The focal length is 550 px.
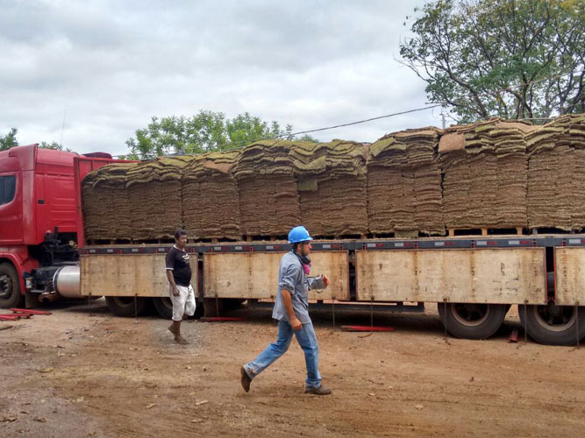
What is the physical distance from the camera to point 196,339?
9587 mm

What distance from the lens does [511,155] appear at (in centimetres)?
866

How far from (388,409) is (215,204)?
258 inches

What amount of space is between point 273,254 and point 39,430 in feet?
19.4

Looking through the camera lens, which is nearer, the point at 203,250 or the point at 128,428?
the point at 128,428

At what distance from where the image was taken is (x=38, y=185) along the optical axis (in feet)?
43.7

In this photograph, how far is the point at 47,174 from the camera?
13.6 metres

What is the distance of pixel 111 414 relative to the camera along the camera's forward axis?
561 centimetres

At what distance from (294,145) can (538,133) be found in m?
4.26

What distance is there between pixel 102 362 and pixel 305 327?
12.0 ft

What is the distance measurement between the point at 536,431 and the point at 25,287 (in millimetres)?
12231

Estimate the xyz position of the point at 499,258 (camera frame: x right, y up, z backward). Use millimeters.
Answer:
(3306, -637, -8740)

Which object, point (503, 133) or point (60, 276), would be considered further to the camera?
point (60, 276)

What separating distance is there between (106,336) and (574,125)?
8678 millimetres

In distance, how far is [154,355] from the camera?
8.42 meters

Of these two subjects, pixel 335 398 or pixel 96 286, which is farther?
pixel 96 286

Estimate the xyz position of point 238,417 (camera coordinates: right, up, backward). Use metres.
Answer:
(-0.53, -1.96, -5.41)

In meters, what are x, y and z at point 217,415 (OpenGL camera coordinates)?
(-0.76, -1.97, -5.49)

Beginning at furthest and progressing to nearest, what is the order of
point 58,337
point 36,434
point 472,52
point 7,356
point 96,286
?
1. point 472,52
2. point 96,286
3. point 58,337
4. point 7,356
5. point 36,434

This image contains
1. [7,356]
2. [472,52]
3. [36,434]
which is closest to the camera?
[36,434]

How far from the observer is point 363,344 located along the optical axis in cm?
895

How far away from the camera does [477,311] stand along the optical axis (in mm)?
9326

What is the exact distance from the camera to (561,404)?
5.67 meters
